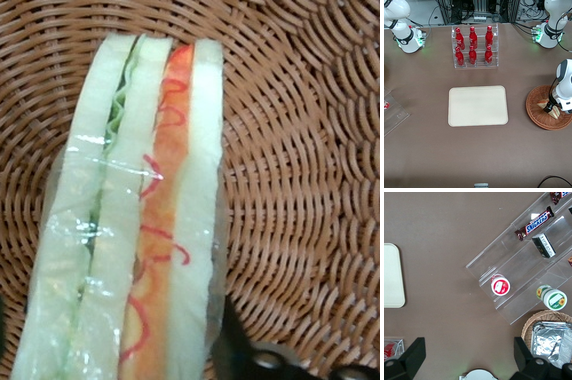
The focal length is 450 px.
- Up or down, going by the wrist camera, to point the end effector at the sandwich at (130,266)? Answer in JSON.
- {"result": "up"}
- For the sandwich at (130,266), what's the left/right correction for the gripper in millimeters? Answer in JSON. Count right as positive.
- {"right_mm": 8}
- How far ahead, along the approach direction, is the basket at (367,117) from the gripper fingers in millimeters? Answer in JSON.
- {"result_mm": 30}
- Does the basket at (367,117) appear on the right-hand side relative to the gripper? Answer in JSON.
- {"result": true}
